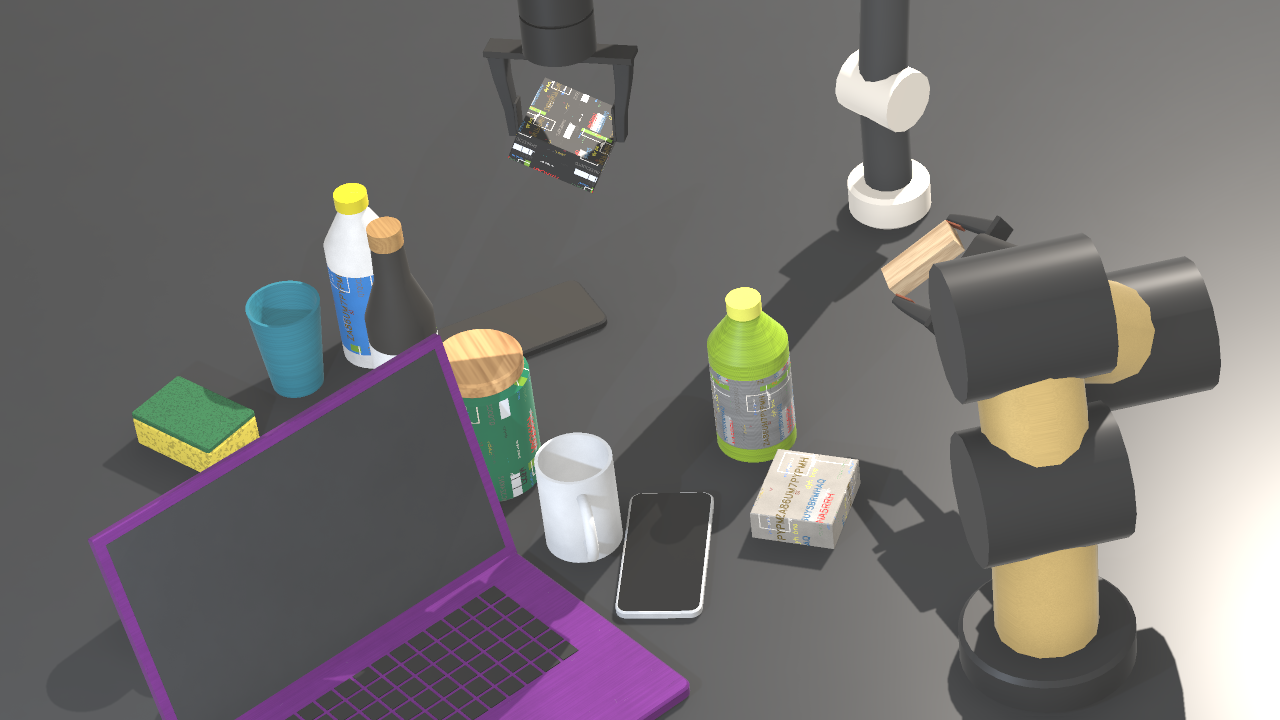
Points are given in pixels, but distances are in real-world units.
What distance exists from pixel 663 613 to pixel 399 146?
746 mm

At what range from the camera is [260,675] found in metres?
2.88

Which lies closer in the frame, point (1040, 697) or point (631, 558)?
point (1040, 697)

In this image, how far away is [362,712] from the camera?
113.51 inches

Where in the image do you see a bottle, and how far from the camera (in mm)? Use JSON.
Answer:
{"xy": [751, 381], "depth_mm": 3034}

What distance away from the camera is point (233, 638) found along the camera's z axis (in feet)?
9.39

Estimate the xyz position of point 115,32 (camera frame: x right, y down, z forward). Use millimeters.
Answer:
(-546, -341, 3715)

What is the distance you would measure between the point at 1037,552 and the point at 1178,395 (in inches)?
7.94

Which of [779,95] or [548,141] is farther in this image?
[779,95]

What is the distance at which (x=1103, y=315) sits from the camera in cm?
265.9

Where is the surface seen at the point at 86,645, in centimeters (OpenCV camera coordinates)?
(-46.4, 23.9, 299.4)

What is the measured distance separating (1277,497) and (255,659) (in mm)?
861

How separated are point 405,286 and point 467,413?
0.15 meters

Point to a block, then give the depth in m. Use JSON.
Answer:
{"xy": [922, 258], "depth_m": 3.042}

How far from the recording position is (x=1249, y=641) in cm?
286.5

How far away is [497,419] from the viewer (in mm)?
3020

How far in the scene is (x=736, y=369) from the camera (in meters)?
3.03

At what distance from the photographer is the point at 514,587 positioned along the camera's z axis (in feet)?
9.78
